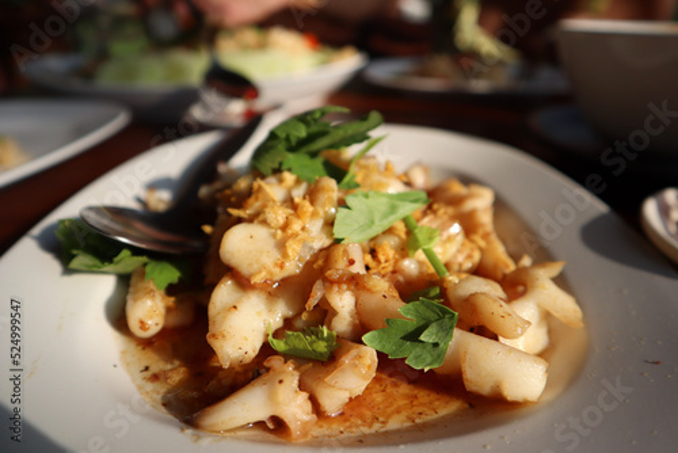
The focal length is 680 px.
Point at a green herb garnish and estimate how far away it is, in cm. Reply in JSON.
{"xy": [311, 143], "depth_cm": 29.0}
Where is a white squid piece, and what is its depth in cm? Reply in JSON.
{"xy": [465, 351], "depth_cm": 23.2}
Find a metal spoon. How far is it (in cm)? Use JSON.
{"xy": [181, 212], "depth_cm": 30.9}
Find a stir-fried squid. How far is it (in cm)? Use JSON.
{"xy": [358, 299], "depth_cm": 24.6}
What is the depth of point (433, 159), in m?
0.358
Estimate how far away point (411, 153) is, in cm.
35.9
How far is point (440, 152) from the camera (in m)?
0.360
